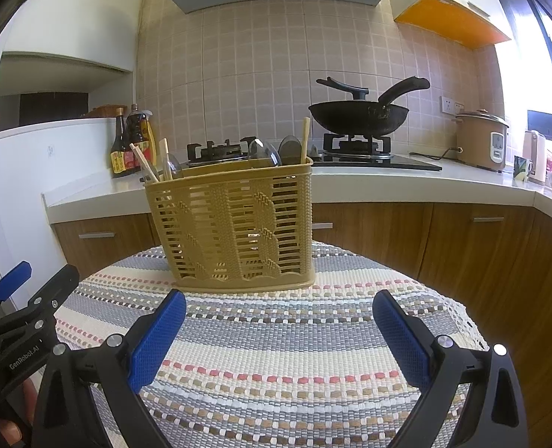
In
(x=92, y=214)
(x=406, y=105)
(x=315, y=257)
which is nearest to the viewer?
(x=315, y=257)

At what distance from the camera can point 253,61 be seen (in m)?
0.78

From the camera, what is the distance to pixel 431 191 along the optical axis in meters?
0.36

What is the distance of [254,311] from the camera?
9.28 inches

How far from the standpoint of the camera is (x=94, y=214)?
406 millimetres

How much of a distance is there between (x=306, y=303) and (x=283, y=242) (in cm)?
7.3

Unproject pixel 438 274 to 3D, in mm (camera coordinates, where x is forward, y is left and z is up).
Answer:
(456, -403, -122)

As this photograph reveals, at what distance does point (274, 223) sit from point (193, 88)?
902 millimetres

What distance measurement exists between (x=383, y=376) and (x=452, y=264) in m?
0.46

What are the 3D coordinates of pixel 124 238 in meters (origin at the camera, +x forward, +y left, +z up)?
(0.442, 0.346, -0.030)

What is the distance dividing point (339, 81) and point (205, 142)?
62.6 centimetres

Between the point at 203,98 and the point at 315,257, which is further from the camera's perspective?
the point at 203,98

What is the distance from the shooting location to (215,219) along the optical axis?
23.1 cm

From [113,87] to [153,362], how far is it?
1.26 meters

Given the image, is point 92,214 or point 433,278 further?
point 433,278

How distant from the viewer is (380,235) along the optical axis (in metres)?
0.42

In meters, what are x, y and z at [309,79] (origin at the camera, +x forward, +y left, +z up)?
(0.803, -0.132, 0.593)

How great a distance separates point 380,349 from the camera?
6.69 inches

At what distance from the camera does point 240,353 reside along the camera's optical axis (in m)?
0.18

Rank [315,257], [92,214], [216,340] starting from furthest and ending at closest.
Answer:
1. [92,214]
2. [315,257]
3. [216,340]

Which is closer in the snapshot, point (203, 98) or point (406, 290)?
point (406, 290)

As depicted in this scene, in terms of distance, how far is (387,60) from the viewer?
28.98 inches

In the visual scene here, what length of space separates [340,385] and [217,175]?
8.48 inches
